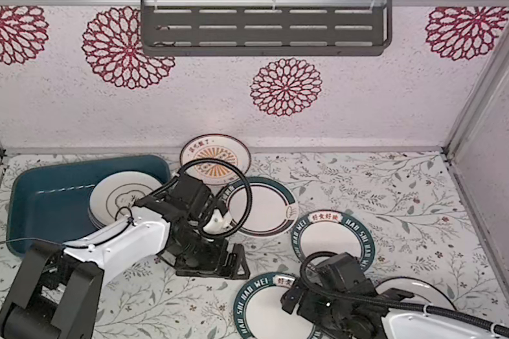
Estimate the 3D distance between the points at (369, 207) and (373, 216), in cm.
2.7
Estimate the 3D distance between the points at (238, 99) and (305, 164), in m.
0.240
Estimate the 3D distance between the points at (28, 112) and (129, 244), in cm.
70.8
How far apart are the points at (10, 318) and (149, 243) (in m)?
0.217
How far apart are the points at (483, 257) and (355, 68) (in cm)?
50.4
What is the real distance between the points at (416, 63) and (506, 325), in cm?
75.3
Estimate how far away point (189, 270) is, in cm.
86.5
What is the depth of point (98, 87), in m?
1.144
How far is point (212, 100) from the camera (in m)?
1.180
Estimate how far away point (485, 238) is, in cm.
113.9
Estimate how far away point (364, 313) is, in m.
0.673
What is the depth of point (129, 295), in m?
0.979
